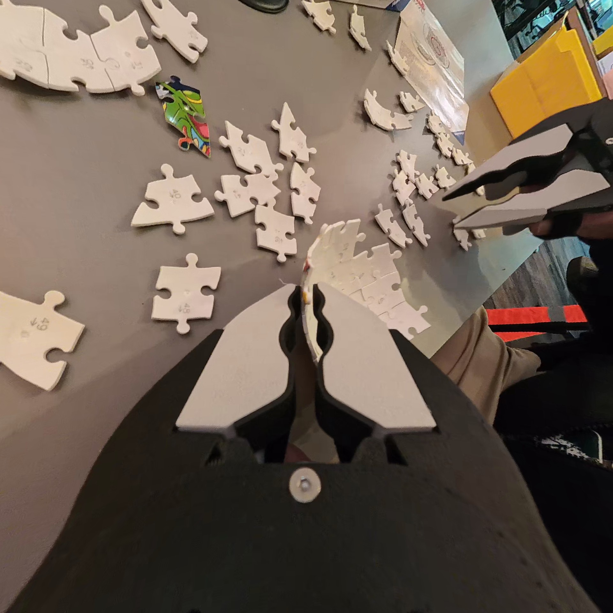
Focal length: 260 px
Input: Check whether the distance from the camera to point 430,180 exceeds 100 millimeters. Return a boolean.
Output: True
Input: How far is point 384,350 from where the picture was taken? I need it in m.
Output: 0.085 meters.
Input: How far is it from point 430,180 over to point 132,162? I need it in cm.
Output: 28.2 centimeters.
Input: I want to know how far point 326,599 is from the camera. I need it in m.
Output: 0.037 meters.
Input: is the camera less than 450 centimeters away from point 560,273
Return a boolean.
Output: True
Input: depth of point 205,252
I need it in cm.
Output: 13.8 centimeters.
